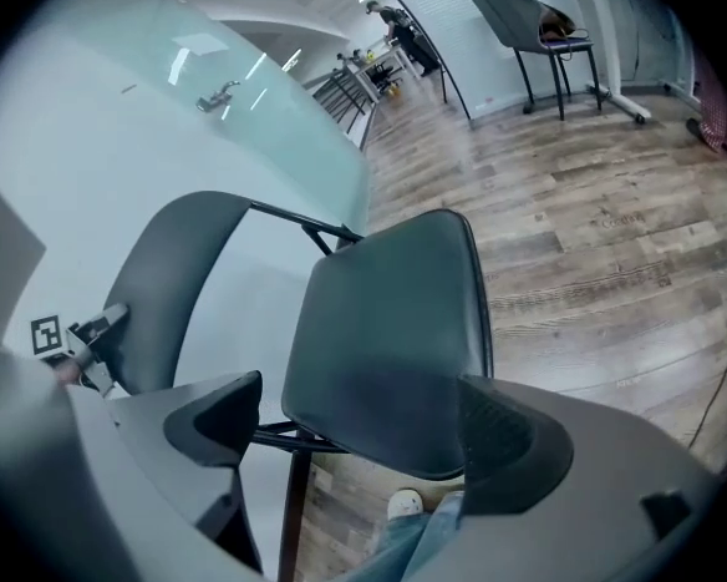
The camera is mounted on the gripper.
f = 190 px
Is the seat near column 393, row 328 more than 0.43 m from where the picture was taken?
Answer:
no
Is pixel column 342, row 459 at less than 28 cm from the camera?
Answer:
no
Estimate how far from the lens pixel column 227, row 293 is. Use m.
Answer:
approx. 0.554 m
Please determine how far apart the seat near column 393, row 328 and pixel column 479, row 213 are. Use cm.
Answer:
approx. 72.0 cm
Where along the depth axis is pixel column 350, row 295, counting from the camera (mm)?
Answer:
approx. 366 mm
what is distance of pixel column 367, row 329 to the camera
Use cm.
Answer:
approx. 30.6 cm
